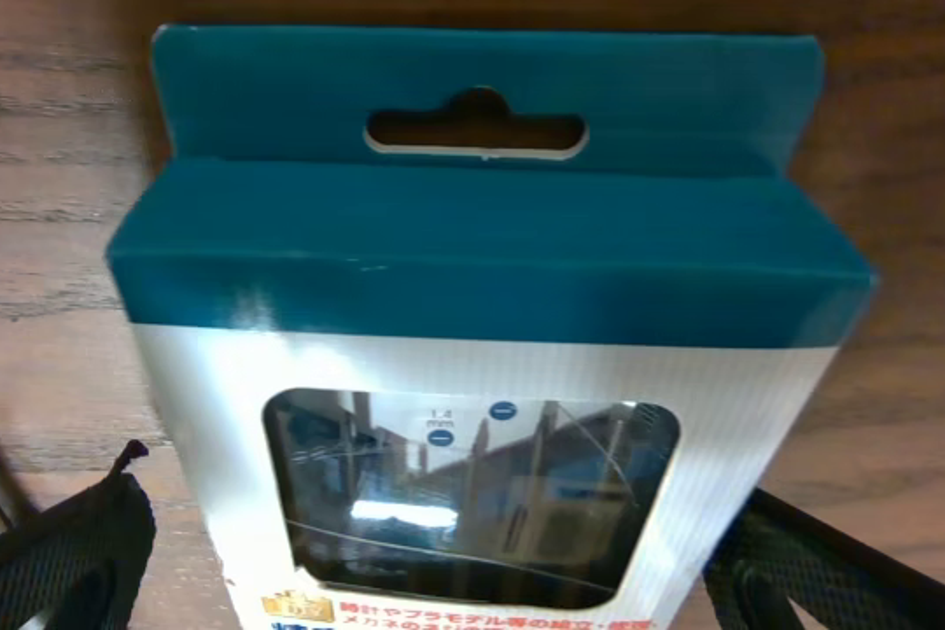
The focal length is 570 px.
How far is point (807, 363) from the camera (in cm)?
6.0
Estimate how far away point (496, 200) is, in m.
0.062
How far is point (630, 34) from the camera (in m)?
0.061
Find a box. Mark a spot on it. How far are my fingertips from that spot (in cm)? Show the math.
Where the fingertips would meet: pixel (415, 520), depth: about 9.5 cm
Box: pixel (489, 343), depth: about 6.0 cm
Ahead = object depth - fingertip depth = 6.0 - 9.5 = -3.5 cm
Right of the fingertips: about 0.8 cm
Down from the fingertips: about -3.2 cm
Total distance = sqrt(ahead^2 + right^2 + down^2) = sqrt((-3.5)^2 + 0.8^2 + (-3.2)^2) = 4.8 cm
